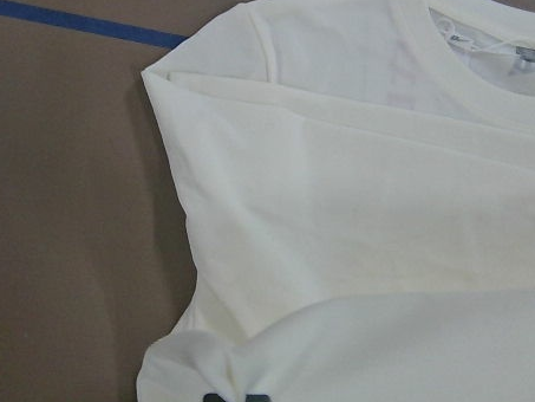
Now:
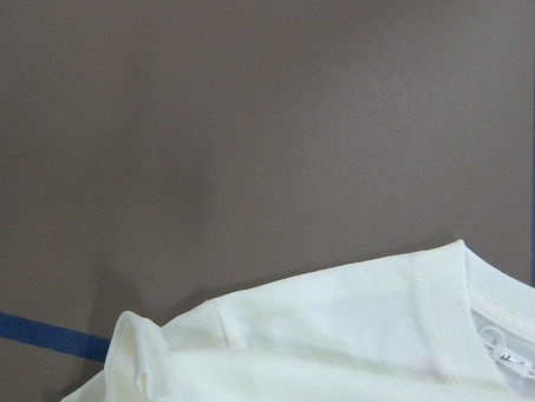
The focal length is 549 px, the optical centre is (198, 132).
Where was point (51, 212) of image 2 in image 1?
out of view
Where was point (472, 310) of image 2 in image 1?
[429, 8]
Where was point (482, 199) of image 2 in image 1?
out of view
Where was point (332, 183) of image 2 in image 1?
out of view
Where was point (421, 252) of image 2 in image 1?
out of view
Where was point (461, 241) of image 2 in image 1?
out of view
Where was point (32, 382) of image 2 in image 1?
[122, 63]
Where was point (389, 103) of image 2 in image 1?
out of view
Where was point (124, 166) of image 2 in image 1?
out of view
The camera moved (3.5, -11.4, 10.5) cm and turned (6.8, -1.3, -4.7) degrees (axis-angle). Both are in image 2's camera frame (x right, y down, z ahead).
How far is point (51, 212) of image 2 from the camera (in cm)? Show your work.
In image 1: out of view, so can't triangulate
Depth by eye ≈ 26.2 cm
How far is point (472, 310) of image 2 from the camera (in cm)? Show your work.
In image 1: (429, 8)
Lens distortion: small
Without the rotation = (429, 8) rotated by (-6.8, 1.3, 4.7) degrees = (446, 94)
Disparity in y = 94 - 310 = -216 px
Pixels from centre = 94 - 132 = -38 px
Depth = (focal length * move down - pixels from centre * move ahead) / disparity = (549 * (-11.4) - (-38) * 10.5) / (-216) = (-6258.6 - (-399)) / (-216) = -5859.6 / (-216) = 27.1 cm
